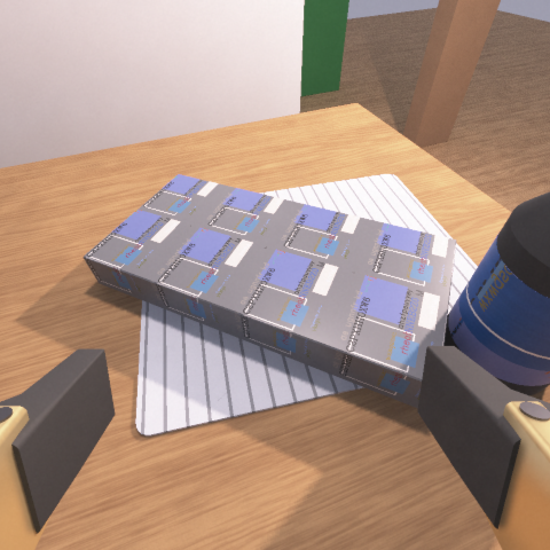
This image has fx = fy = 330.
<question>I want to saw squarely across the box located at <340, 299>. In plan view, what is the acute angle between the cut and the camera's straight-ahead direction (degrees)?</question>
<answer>about 24°</answer>
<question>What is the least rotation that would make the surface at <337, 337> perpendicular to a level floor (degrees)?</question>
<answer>about 90°</answer>
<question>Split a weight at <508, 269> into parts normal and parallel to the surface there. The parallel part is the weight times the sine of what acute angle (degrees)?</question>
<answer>about 89°</answer>
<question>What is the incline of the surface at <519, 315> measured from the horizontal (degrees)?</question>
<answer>about 90°</answer>
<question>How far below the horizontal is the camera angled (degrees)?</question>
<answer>about 48°</answer>
